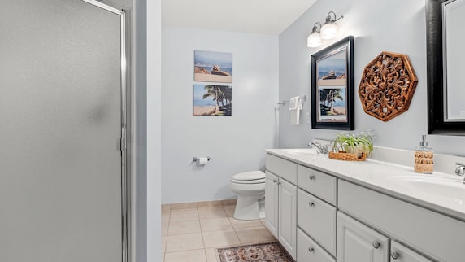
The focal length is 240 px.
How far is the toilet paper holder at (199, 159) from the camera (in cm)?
317.2
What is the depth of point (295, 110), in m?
2.797
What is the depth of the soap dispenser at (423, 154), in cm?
130.8
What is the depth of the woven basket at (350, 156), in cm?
178.3
